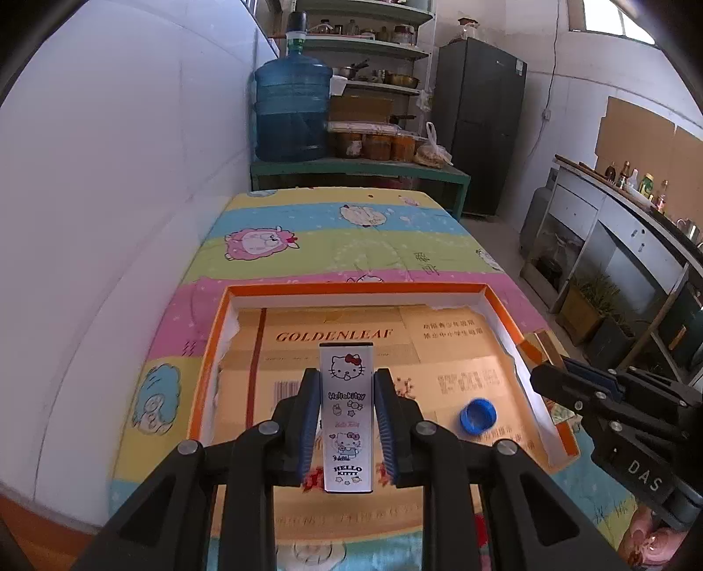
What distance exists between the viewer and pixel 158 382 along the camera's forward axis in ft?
0.662

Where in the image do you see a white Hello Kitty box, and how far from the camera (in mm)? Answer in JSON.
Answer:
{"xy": [347, 413], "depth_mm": 115}

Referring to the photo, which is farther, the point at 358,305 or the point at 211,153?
the point at 211,153

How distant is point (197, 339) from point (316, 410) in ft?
0.668

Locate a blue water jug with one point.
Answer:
(292, 117)

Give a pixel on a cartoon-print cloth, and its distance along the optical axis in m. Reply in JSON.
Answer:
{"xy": [352, 246], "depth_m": 0.402}

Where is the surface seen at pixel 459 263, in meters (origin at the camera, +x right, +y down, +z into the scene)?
(0.175, -0.068, 0.395)

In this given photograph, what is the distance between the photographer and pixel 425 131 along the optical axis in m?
1.623

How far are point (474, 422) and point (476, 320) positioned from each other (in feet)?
0.437

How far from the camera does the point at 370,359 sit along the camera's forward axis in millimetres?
122

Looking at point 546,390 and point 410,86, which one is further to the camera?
point 410,86

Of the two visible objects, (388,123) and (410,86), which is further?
(410,86)

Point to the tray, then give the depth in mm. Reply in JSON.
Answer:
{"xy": [352, 288], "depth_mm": 282}

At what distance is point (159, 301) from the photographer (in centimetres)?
27.0

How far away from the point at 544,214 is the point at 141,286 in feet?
5.713

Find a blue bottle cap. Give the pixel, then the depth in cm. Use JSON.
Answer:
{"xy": [478, 415], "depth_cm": 19.7}

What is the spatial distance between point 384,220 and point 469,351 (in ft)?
1.045

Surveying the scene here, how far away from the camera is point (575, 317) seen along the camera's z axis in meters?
0.953

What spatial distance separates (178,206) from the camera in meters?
0.313

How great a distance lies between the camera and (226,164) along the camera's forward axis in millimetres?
519

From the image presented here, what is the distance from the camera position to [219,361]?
0.219 meters

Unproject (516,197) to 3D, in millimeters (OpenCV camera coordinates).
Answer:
(1373, -888, 1751)
